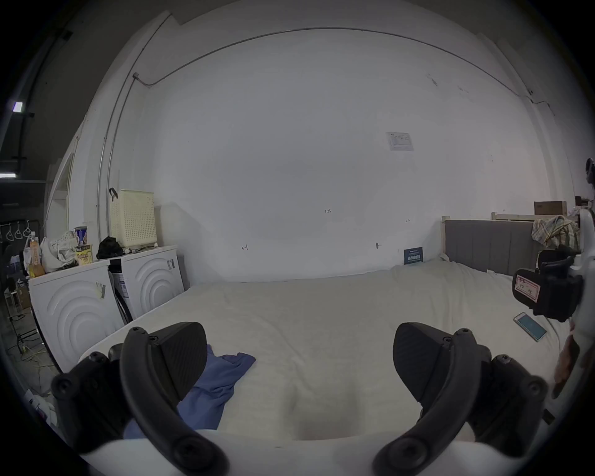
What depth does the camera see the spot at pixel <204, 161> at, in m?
1.291
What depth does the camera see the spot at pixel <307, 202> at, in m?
1.235
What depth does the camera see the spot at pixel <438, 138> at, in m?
1.065
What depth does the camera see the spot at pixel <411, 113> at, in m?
1.072
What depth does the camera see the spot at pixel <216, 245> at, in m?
1.335
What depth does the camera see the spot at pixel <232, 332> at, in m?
0.589
